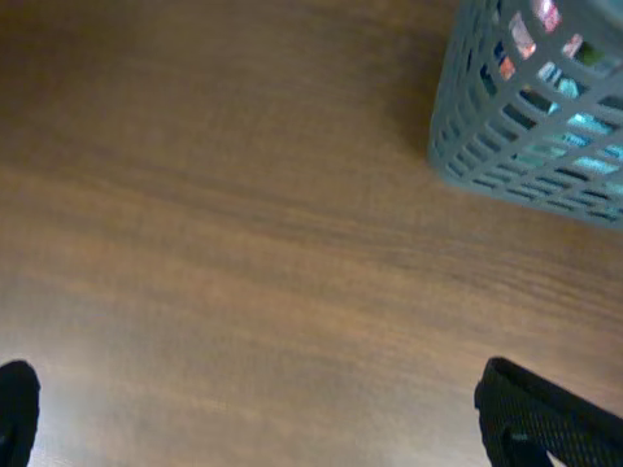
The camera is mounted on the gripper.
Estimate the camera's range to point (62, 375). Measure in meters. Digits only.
0.370
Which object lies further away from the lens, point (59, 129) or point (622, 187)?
point (59, 129)
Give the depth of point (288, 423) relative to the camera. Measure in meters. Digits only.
0.381
